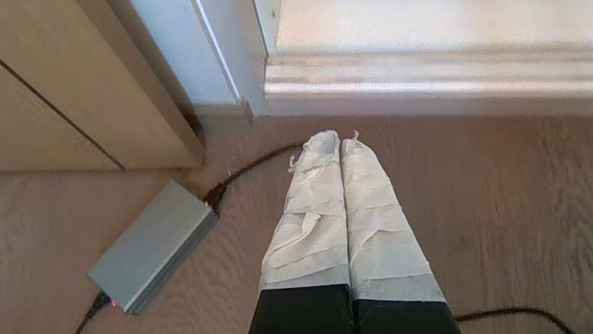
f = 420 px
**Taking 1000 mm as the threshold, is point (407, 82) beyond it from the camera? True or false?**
False

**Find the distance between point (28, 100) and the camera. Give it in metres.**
~0.58 m

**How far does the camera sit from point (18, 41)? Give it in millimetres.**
~469 mm

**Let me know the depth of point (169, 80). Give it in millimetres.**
~716 mm

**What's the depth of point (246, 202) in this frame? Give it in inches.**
~30 in

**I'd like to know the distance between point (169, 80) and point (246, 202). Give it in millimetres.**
~253 mm

